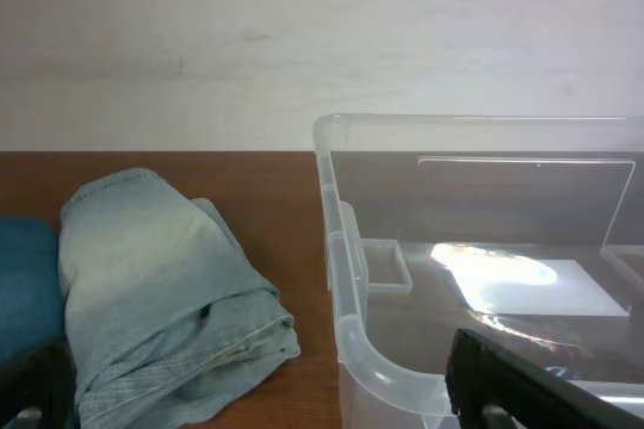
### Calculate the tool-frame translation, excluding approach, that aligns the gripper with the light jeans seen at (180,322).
Left by 0.056 m and down by 0.107 m.

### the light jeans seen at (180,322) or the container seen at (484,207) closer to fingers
The light jeans.

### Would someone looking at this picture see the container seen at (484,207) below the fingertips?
No.

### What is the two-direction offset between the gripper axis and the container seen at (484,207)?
Right by 0.216 m and down by 0.088 m.

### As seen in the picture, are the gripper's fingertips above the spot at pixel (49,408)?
Yes.

